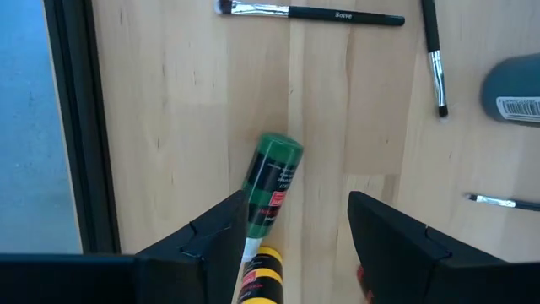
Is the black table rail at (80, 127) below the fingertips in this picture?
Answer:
No.
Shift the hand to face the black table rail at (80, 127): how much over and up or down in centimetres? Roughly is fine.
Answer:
That's 16 centimetres left and 1 centimetre up.
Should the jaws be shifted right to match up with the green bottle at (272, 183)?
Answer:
no
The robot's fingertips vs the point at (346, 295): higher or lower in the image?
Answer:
In the image, the robot's fingertips appear higher than the point at (346, 295).
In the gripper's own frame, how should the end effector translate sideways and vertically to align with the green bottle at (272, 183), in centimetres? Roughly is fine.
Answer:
The alignment correction needed for the green bottle at (272, 183) in the gripper's own frame is 1 centimetre left and 3 centimetres down.
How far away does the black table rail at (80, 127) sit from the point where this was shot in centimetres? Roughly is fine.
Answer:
The camera is 21 centimetres from the black table rail at (80, 127).
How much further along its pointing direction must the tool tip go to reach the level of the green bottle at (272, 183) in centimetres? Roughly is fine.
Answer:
8 centimetres ahead.
